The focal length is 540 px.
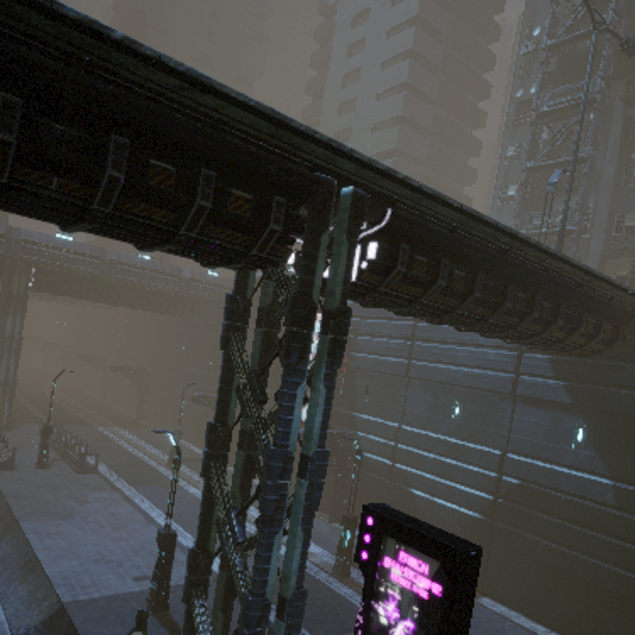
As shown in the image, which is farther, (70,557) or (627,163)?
(627,163)

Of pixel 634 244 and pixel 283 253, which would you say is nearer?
pixel 283 253

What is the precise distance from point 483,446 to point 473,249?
1244 cm

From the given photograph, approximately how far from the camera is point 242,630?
10.1m

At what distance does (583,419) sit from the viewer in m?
19.1

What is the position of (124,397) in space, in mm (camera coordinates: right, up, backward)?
(-20273, -8685, -57780)

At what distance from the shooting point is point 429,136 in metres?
56.0

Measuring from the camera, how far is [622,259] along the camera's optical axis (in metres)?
33.1

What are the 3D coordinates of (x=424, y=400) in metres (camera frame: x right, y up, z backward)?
(5.11, -4.02, -25.23)

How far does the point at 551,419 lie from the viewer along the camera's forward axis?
65.8 feet

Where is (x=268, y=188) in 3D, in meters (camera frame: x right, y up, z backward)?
(-0.82, 2.15, -9.74)

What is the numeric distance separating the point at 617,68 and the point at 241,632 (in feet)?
130

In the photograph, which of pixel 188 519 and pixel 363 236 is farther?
pixel 188 519

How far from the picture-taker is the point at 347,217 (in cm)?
1118

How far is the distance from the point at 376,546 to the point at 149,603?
1064cm

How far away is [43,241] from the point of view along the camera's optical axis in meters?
39.3

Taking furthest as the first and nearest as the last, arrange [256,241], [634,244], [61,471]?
[634,244] → [61,471] → [256,241]

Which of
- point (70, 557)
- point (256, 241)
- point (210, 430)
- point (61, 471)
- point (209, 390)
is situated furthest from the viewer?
point (209, 390)

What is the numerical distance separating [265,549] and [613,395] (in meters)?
14.0

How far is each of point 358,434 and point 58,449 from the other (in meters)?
19.5

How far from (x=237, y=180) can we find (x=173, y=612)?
13.7m

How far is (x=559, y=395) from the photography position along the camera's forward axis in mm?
19761

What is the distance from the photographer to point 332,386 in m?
11.1
